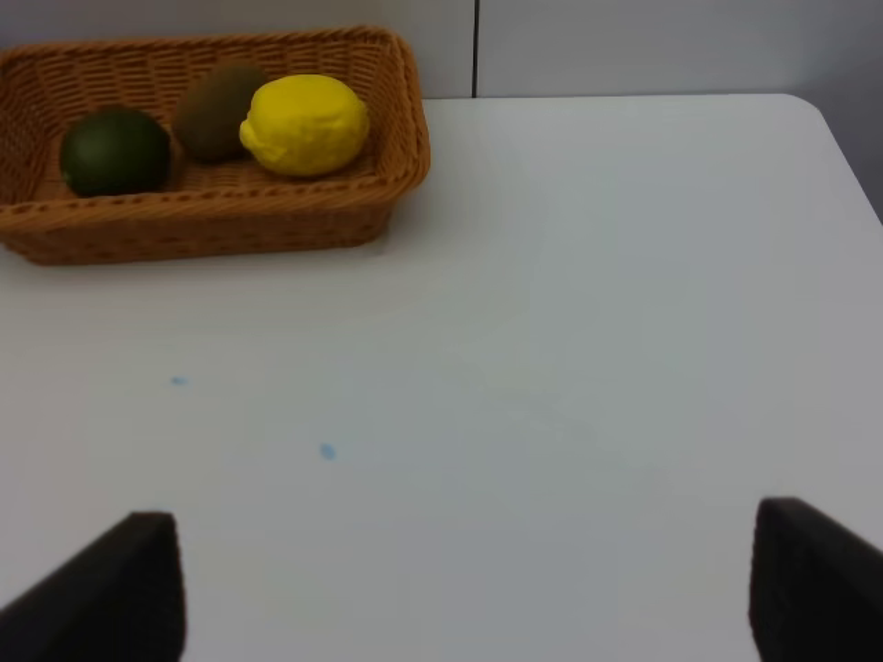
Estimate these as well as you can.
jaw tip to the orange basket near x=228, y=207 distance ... 16 in.
